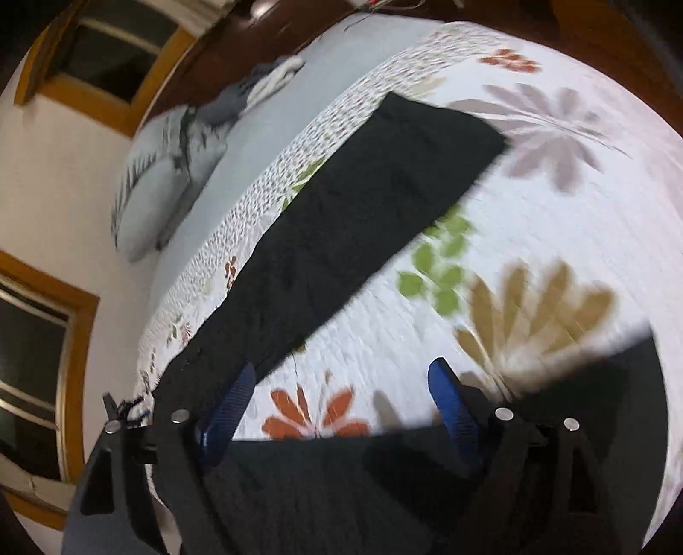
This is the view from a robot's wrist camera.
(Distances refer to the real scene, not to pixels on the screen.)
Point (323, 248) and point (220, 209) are 57.6 centimetres apart.
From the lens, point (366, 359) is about 21.1 centimetres away.
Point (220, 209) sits 69.9 centimetres from the camera.
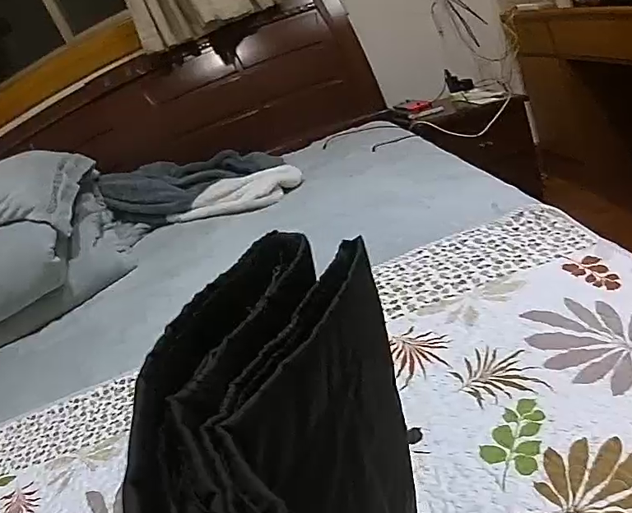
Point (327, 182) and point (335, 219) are 30.8 centimetres apart.
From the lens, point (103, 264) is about 127.6 centimetres away.
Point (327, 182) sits 138.2 centimetres from the camera.
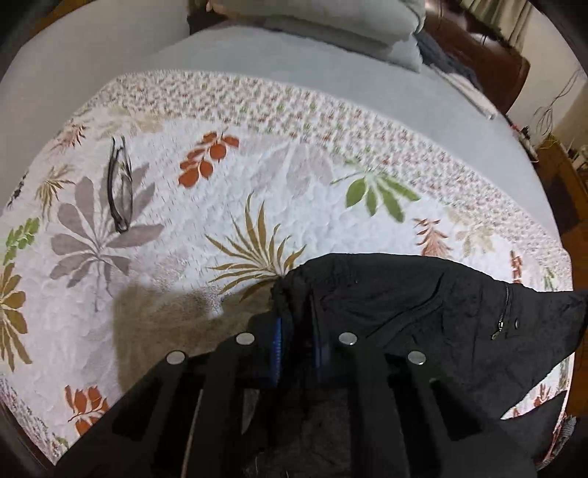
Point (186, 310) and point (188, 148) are 19.2 centimetres apart.
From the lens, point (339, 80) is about 40.8 centimetres away.
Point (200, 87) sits 30.6 centimetres from the camera.
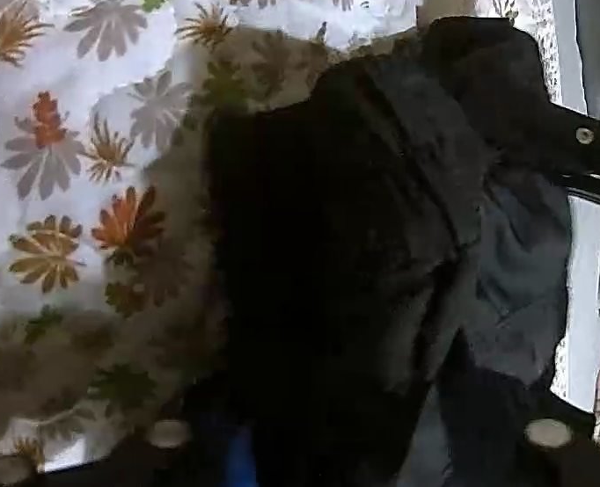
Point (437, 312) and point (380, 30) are 9.0 centimetres apart.
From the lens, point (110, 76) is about 8.4 centimetres away.
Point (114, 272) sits 9.3 centimetres from the camera.
